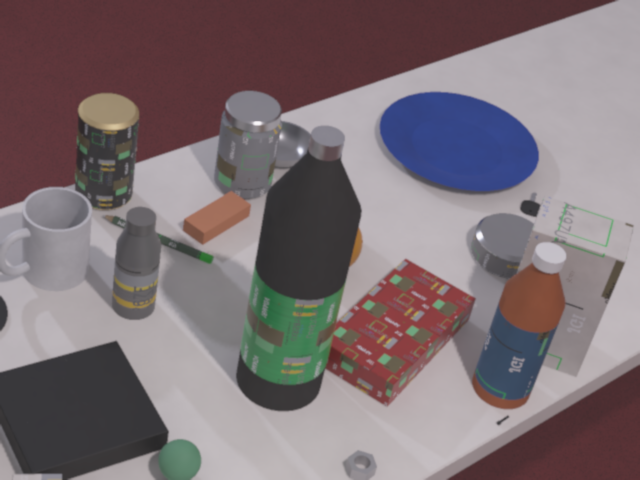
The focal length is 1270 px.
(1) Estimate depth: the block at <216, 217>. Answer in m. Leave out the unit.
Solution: 1.5
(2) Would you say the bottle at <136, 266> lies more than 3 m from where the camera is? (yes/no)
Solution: No
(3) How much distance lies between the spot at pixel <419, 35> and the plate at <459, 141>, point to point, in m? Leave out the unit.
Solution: 1.4
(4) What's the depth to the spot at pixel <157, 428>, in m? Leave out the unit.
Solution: 1.2
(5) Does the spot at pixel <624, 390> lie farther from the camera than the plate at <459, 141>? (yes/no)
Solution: Yes
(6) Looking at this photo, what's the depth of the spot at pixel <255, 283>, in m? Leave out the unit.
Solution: 1.2
